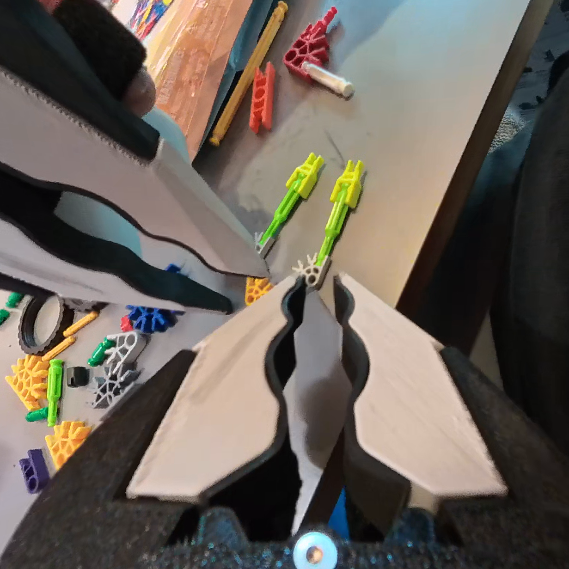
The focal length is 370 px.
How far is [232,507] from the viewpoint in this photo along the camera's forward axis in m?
0.06

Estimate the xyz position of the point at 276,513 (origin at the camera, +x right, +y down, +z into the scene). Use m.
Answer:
(-0.003, 0.087, 0.134)

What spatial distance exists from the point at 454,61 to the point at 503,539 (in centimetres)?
17.5

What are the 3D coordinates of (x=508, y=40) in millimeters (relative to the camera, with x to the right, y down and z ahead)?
(90, -95, 148)

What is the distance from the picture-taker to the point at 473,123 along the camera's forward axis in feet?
0.48

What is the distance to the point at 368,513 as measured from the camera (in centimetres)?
7.4

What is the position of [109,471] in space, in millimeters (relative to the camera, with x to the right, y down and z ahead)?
(-31, 34, 67)

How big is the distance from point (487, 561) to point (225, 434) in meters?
0.05

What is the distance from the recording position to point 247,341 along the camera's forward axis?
0.10m

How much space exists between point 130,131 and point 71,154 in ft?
0.06

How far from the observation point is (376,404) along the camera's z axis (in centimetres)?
7.6

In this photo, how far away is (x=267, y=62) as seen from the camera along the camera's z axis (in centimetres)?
21.1

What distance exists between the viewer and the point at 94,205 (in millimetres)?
160

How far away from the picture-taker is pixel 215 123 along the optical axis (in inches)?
8.89

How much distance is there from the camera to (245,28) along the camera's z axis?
22.6cm

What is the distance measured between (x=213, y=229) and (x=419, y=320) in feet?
0.28
